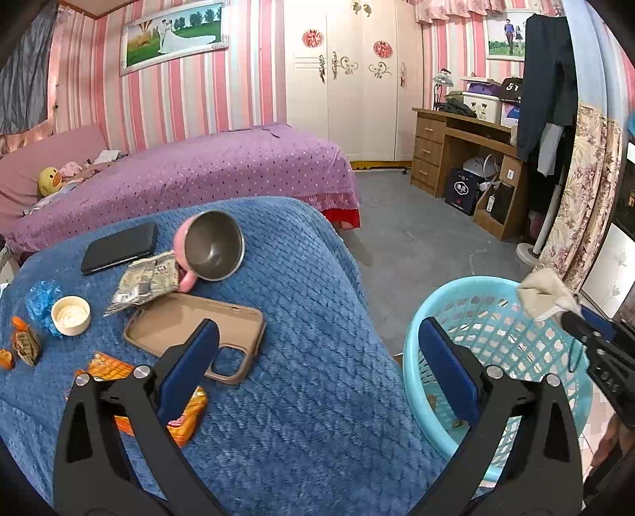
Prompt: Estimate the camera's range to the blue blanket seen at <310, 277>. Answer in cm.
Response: 26 cm

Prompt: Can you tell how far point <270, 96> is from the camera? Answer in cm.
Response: 236 cm

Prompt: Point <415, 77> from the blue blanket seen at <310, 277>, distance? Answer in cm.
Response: 290 cm

